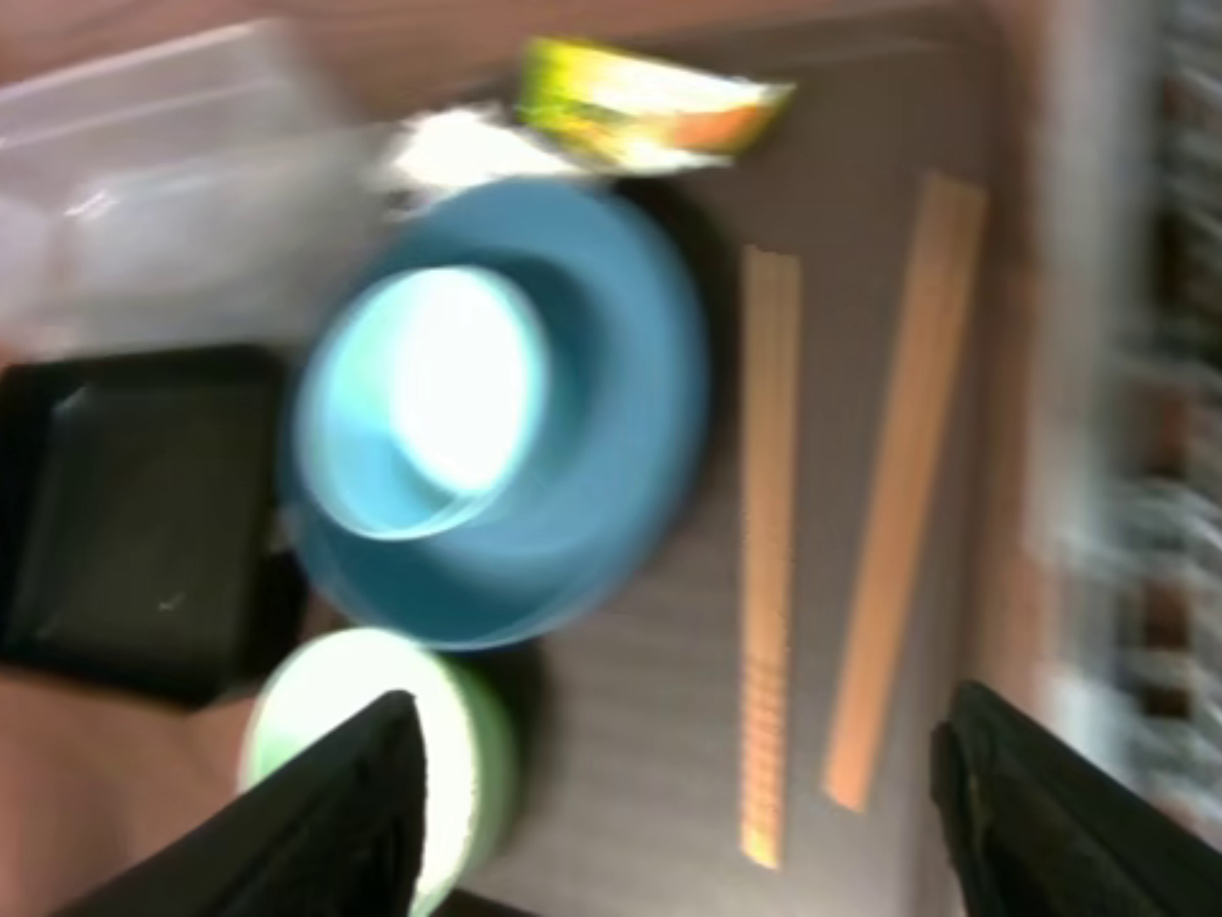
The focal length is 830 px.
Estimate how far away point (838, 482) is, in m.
0.321
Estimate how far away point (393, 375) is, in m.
0.397
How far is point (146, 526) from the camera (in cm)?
48.6
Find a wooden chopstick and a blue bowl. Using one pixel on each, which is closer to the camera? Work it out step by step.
Wooden chopstick: at (943, 258), depth ≈ 32.2 cm
Blue bowl: at (484, 584), depth ≈ 35.8 cm
Compare the depths: 32.2 < 35.8
Answer: wooden chopstick
